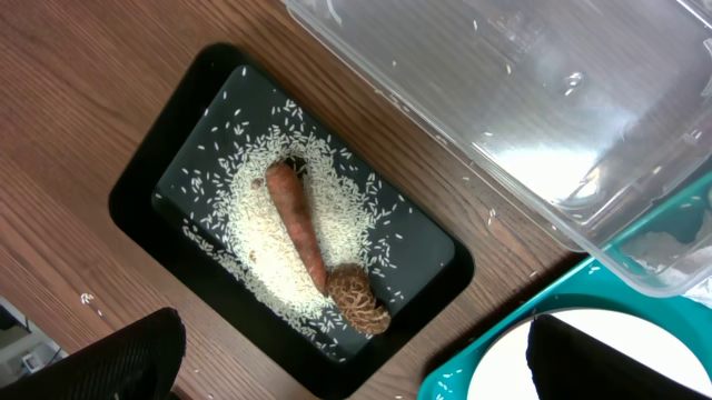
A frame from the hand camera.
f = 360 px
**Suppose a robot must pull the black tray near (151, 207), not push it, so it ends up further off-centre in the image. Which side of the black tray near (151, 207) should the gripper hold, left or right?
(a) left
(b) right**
a

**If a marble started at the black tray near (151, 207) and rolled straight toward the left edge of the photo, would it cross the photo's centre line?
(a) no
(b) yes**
a

